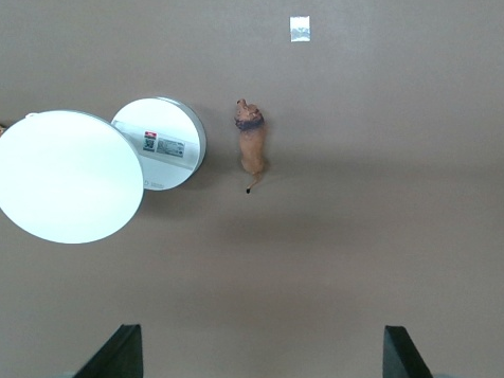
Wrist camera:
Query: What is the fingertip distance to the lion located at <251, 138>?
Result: 346 mm.
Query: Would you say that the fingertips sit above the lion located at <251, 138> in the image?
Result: No.
